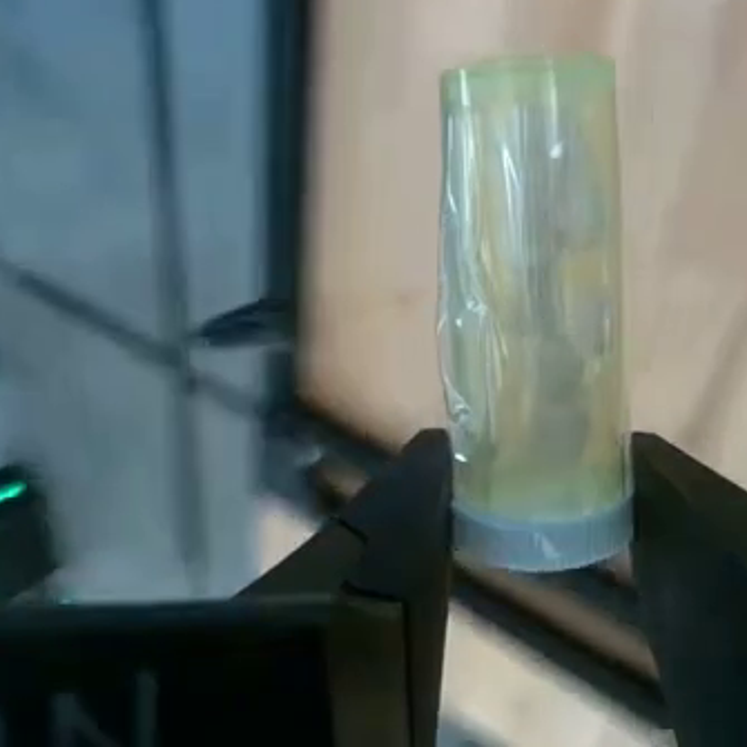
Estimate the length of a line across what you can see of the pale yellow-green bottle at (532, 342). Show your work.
Physical size ~ 6.6 cm
Edge pixels: (520, 59), (542, 571)
Apparent size = sqrt((542 - 520)**2 + (571 - 59)**2) = 512 px
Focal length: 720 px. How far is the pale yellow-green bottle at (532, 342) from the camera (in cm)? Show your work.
Depth = focal length * physical size / apparent size = 720 * 6.6 / 512 = 9.3 cm
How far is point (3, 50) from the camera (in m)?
1.89
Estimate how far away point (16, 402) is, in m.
2.68
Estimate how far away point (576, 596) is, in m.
0.36
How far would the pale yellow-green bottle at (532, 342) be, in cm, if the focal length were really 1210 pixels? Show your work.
Depth = focal length * physical size / apparent size = 1210 * 6.6 / 512 = 15.6 cm
